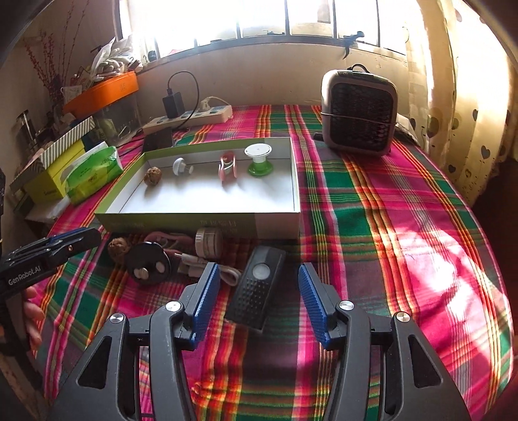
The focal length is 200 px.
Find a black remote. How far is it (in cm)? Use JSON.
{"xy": [257, 288], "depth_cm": 13.0}
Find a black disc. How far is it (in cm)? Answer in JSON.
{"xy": [148, 263], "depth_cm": 15.3}
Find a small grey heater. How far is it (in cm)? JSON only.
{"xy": [359, 108], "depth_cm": 22.3}
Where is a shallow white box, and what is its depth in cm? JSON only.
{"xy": [181, 217], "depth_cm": 16.9}
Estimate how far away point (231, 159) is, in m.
0.26
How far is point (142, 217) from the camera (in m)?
0.17
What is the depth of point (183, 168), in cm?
26.5
